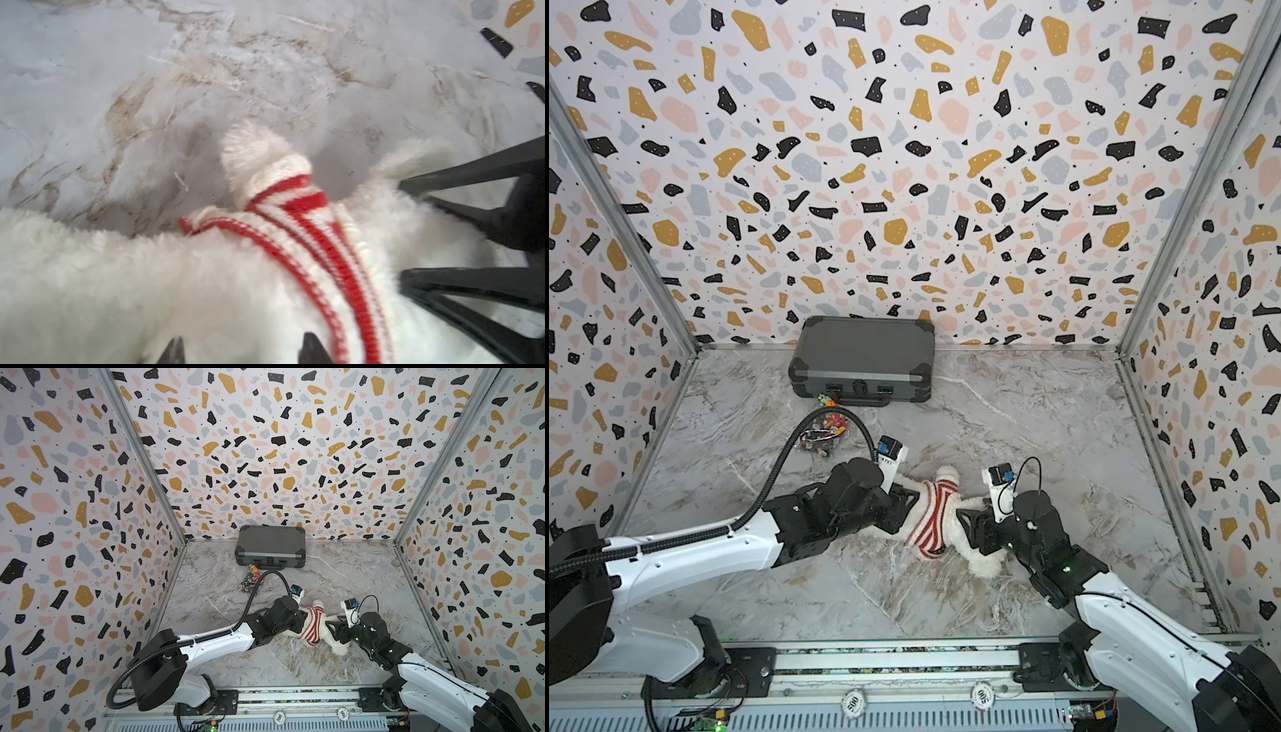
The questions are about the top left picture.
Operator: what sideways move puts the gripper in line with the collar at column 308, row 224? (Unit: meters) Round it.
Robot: Something like 0.03 m right.
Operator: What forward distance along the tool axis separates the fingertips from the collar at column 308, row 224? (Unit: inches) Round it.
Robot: Around 2 in forward.
